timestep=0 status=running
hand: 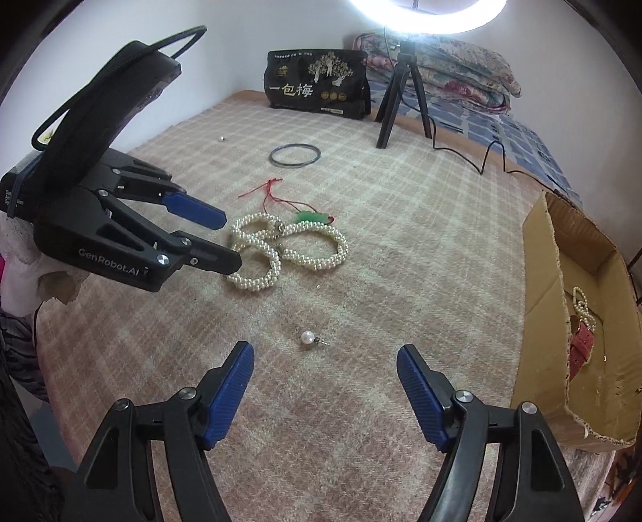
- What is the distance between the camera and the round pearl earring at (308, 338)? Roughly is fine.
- The round pearl earring at (308, 338) sits 6 inches from the camera.
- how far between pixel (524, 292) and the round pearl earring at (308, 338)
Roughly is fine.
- From pixel (524, 292) to the round pearl earring at (308, 338) it is 8 inches.
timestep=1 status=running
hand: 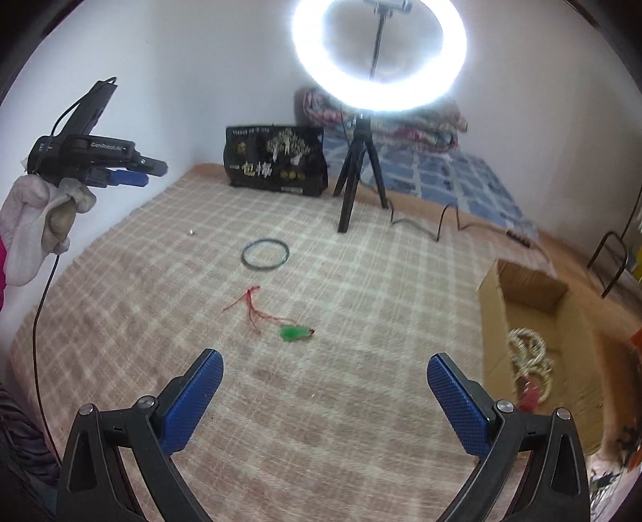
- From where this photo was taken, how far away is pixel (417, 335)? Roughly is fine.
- Measured from the camera, pixel (417, 335) is 10 inches away.
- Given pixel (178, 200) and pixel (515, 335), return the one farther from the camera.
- Of pixel (178, 200) and pixel (515, 335), the one farther from the camera is pixel (178, 200).
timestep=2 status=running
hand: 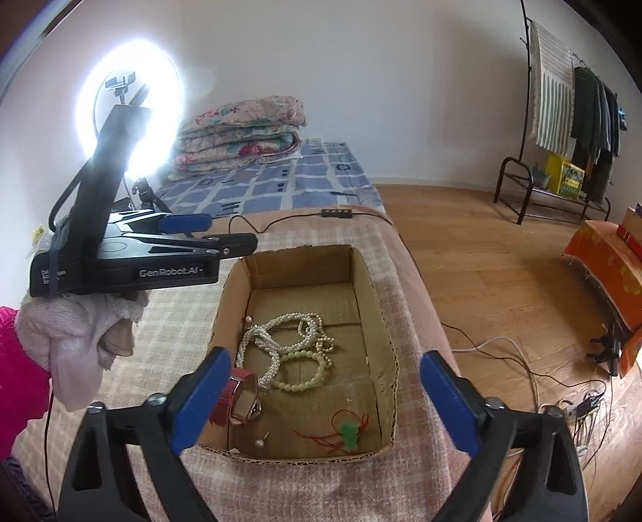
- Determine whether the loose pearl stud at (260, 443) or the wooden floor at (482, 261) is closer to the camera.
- Of the loose pearl stud at (260, 443) and the wooden floor at (482, 261), the shallower in depth is the loose pearl stud.
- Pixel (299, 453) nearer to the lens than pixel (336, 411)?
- Yes.
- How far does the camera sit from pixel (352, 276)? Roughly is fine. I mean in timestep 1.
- Pixel (352, 276) has a depth from the camera of 13 inches.
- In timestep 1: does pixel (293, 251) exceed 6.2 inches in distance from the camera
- Yes.
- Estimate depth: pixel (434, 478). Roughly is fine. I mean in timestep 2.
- As far as I can tell, pixel (434, 478) is 6 inches from the camera.
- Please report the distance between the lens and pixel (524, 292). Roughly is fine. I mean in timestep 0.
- Seen from the camera, pixel (524, 292) lies at a depth of 7 inches.
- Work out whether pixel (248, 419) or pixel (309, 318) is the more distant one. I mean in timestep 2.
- Seen from the camera, of pixel (248, 419) and pixel (309, 318) the further one is pixel (309, 318).
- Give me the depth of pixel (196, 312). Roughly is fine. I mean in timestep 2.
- The distance between the lens and pixel (196, 312) is 13 inches.
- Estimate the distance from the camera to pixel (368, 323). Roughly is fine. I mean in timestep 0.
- The camera's distance to pixel (368, 323) comes out to 7 inches.
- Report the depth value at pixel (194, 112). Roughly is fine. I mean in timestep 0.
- The depth of pixel (194, 112) is 18 inches.
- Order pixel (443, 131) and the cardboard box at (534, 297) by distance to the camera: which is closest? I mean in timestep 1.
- Pixel (443, 131) and the cardboard box at (534, 297) differ in depth, and the closer of them is the cardboard box at (534, 297).
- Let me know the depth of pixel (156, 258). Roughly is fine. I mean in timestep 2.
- The camera's distance to pixel (156, 258) comes out to 4 inches.
